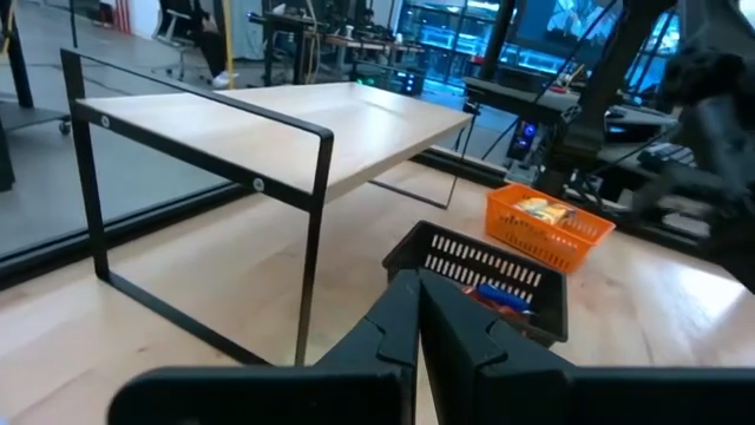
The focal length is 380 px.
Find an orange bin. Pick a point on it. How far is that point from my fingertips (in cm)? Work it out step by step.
Where the fingertips would meet: pixel (416, 283), depth ≈ 11.0 cm
Orange bin: pixel (559, 243), depth ≈ 49.4 cm
Ahead = object depth - fingertip depth = 49.4 - 11.0 = 38.4 cm
Right of the fingertips ≈ 22.3 cm
Down from the fingertips ≈ 1.6 cm
Total distance = sqrt(ahead^2 + right^2 + down^2) = sqrt(38.4^2 + 22.3^2 + 1.6^2) = 44.4 cm
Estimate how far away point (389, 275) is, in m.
0.343
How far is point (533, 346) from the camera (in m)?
0.064
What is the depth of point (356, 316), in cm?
35.4
